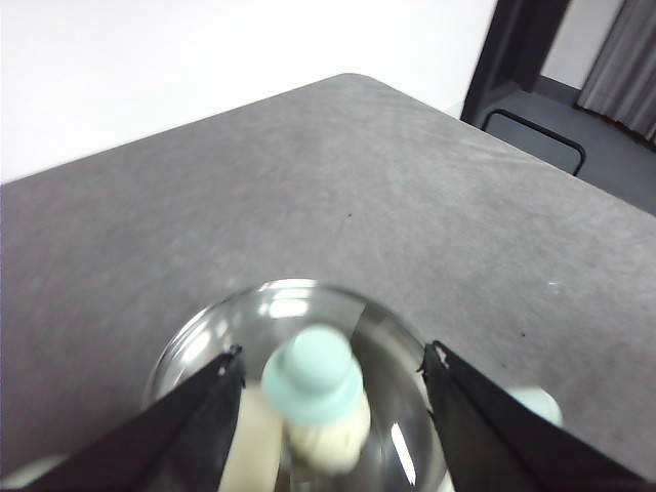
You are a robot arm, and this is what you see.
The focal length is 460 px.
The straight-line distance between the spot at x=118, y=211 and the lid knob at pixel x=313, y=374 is 0.404 m.
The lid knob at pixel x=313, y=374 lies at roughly 0.209 m from the camera.
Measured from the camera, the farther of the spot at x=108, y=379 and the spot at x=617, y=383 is the spot at x=617, y=383.
